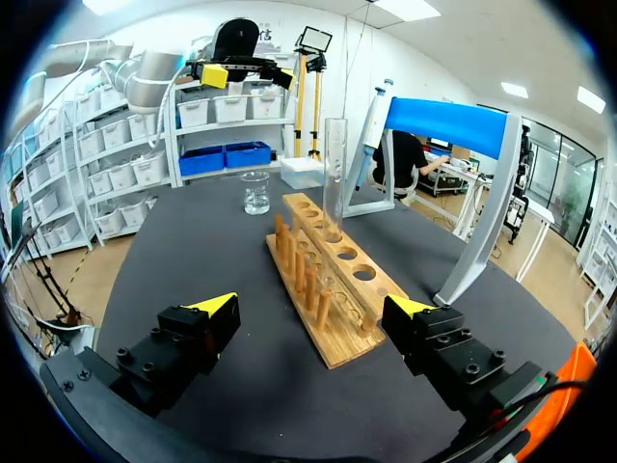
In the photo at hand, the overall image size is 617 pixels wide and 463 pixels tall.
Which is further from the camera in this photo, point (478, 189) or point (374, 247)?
point (478, 189)

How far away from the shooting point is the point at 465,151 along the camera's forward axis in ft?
8.084

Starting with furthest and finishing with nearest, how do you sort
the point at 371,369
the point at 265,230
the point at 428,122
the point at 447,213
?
the point at 447,213 > the point at 265,230 > the point at 428,122 > the point at 371,369

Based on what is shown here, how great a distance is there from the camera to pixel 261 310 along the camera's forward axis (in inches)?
9.03

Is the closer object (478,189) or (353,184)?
(353,184)

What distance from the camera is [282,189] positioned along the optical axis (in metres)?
0.583

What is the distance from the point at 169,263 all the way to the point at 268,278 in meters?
0.183

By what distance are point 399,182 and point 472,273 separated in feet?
5.169

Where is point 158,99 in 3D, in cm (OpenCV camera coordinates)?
(-153.2, -124.8, 128.7)

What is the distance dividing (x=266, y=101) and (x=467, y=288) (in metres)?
1.848

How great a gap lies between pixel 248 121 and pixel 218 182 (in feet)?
3.918

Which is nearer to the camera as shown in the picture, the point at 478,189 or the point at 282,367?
the point at 282,367

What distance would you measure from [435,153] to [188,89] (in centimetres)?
246.5

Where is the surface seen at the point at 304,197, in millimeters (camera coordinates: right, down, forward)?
(-13, -44, 316)

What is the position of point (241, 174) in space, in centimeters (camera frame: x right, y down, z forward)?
(-74.5, -53.7, 200.1)

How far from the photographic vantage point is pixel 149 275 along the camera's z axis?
0.249 meters

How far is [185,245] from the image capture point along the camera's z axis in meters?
0.329

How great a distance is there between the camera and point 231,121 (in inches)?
57.61

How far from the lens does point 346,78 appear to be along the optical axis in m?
2.138

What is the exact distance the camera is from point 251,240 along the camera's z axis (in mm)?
357

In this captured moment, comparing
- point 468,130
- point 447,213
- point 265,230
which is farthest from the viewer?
point 447,213

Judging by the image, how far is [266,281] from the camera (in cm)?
27.3

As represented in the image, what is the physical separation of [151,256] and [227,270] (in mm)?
172
